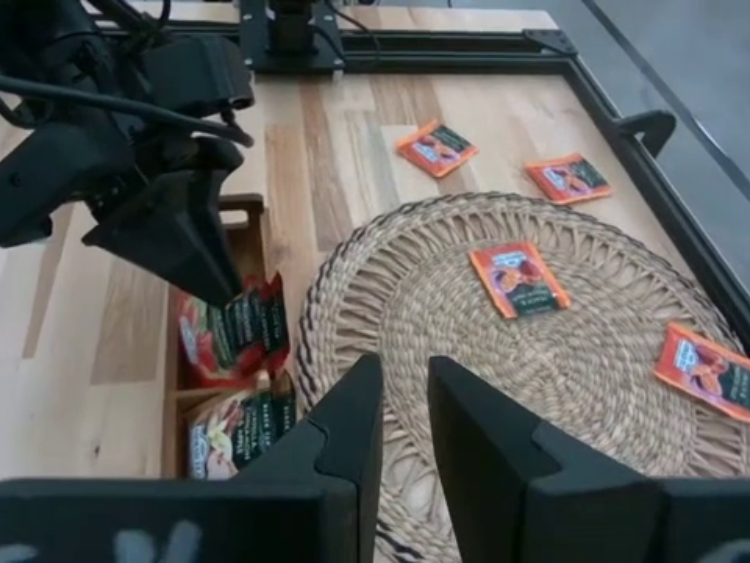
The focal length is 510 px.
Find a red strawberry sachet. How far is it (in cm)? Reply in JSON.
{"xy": [235, 335], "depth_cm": 33.6}
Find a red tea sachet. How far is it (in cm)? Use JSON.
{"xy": [567, 179], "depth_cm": 54.7}
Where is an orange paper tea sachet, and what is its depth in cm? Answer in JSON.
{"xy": [707, 369], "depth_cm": 40.7}
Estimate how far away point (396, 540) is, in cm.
31.9
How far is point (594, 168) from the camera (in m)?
0.563
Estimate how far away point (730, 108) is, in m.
2.369
